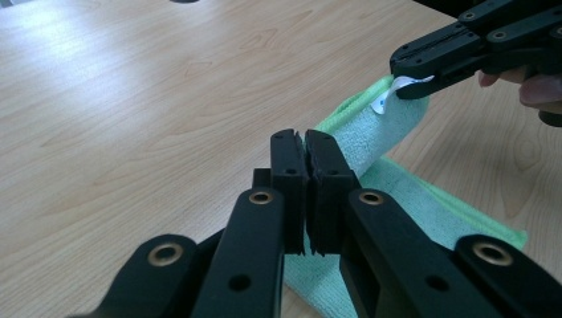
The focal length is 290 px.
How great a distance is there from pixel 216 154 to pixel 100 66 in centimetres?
15.2

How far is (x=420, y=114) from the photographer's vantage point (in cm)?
17.7

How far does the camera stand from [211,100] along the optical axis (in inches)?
9.96

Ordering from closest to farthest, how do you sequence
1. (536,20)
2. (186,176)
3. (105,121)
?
(536,20)
(186,176)
(105,121)

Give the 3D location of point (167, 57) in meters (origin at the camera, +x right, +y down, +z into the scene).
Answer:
(-0.112, -0.100, 0.283)

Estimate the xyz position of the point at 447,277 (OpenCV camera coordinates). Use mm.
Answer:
(28, 20, 48)

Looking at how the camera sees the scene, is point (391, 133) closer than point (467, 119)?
Yes

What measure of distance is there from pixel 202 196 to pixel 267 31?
22.3 centimetres

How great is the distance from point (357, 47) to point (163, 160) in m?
0.249

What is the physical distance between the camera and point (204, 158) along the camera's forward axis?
21.5 cm

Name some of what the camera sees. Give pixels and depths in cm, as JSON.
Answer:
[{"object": "cloth", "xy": [387, 126], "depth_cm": 16.7}]

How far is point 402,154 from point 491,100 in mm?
144

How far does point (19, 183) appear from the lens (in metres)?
0.187

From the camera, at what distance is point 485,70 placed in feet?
0.485

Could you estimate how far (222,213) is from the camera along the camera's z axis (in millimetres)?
190

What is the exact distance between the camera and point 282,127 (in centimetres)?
24.2

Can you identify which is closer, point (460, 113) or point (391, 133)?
point (391, 133)

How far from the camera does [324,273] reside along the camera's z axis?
0.169 m
